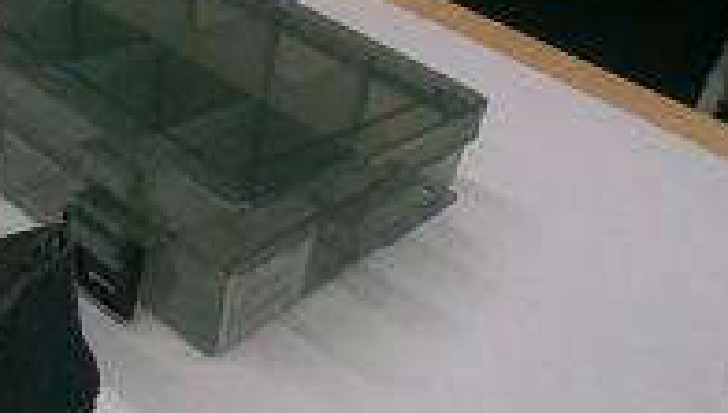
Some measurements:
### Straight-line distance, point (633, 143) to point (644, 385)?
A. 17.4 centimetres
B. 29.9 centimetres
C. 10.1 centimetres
A. 17.4 centimetres

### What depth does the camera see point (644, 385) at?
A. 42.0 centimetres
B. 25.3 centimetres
B. 25.3 centimetres

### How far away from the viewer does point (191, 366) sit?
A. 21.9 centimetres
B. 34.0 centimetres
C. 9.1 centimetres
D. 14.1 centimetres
A. 21.9 centimetres

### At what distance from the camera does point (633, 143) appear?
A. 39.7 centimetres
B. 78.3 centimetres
A. 39.7 centimetres

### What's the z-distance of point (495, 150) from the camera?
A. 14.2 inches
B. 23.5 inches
A. 14.2 inches

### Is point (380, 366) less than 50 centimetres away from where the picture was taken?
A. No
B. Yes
B. Yes

